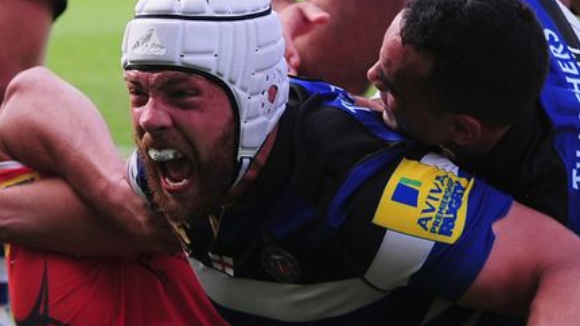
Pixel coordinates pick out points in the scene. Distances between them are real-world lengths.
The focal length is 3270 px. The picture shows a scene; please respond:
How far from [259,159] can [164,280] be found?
1.72m

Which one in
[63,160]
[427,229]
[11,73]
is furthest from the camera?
[11,73]

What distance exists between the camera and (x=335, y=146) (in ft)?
23.7

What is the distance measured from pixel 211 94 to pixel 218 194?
0.23 meters

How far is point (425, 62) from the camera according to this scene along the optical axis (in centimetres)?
714

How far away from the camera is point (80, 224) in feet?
28.2

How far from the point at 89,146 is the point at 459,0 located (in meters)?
1.80

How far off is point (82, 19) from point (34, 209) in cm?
3004

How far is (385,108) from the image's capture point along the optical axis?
7.56 m

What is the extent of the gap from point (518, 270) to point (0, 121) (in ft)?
7.35

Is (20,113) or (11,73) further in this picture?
(11,73)

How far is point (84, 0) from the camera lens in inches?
1755

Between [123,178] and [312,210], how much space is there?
133cm

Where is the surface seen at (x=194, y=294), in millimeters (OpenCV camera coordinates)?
(-262, 359, 8938)

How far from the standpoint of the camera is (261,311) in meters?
7.67

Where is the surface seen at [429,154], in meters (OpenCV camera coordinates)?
(0.31, -0.02, 7.34)

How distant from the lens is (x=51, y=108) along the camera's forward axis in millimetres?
8713

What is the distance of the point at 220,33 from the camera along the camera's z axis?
7051mm

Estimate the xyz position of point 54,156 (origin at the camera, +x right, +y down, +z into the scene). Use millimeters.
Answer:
(-623, -16, 8642)

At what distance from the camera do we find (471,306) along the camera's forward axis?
7.25m

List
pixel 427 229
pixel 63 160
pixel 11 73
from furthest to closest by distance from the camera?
pixel 11 73, pixel 63 160, pixel 427 229

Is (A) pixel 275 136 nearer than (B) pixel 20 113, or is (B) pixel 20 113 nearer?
(A) pixel 275 136

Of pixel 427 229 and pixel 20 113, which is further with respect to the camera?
pixel 20 113
